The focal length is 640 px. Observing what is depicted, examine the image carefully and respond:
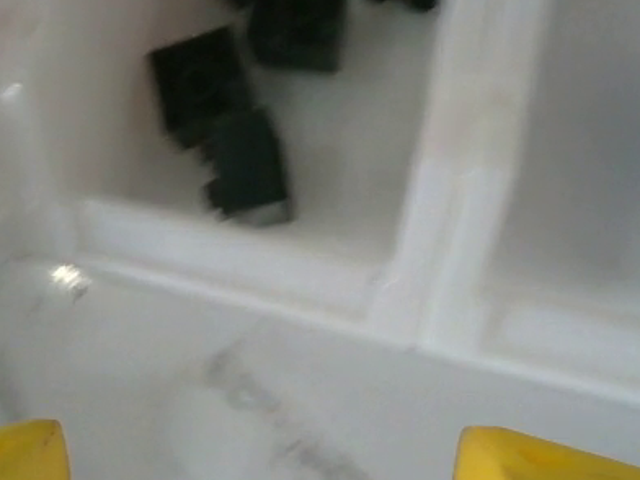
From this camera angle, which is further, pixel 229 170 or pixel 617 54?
pixel 617 54

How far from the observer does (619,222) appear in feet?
0.702

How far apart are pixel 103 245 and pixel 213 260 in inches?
1.40

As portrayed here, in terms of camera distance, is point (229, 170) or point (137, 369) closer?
point (229, 170)

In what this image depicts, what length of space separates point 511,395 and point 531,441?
127 mm

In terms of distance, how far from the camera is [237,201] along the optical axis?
0.193 meters

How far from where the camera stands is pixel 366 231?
8.69 inches

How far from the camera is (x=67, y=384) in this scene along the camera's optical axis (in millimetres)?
222

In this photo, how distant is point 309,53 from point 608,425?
149 millimetres

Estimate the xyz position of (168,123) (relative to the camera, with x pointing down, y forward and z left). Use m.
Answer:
(-0.039, 0.210, 0.051)

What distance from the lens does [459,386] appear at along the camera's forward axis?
21.1 centimetres

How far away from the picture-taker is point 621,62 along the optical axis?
22.3 centimetres

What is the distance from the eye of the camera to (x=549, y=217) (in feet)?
0.709

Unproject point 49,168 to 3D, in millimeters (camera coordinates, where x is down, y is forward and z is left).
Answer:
(-20, 176, 77)

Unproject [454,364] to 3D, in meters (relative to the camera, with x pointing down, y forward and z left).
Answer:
(0.040, 0.212, -0.042)

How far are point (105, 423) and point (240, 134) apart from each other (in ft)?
0.361

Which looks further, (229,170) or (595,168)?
(595,168)

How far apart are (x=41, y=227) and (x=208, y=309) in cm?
6.3

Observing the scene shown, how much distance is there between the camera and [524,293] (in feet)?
0.555

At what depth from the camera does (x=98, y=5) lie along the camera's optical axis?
0.601 feet

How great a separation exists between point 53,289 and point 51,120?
0.263 ft
